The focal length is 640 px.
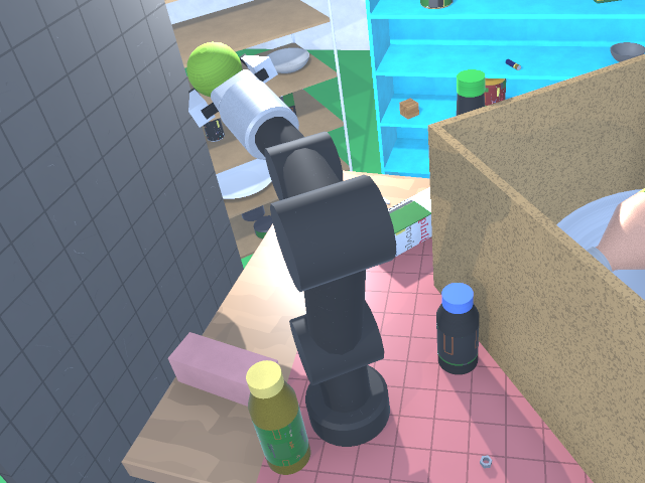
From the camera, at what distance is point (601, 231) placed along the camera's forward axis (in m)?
0.657

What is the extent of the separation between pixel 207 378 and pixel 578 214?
428 mm

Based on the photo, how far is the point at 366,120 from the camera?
8.400 feet

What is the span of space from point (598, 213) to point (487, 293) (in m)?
0.156

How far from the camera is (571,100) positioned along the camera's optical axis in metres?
0.665

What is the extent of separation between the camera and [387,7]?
1.695 metres

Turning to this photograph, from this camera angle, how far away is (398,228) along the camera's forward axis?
796 millimetres

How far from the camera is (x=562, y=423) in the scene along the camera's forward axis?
0.569 meters

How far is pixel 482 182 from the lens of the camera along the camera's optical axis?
0.559m

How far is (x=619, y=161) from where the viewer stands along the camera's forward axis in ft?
2.458

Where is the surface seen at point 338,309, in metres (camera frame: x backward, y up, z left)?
(-0.475, -0.050, -0.012)

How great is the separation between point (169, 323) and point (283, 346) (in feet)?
1.163

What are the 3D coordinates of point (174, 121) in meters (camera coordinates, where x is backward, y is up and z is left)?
(-0.968, 0.179, 0.219)

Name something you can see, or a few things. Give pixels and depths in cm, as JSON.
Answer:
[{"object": "block", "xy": [215, 366], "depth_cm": 66.6}, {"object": "bottle", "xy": [458, 330], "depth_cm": 61.7}]

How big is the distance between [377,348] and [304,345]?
0.064 meters
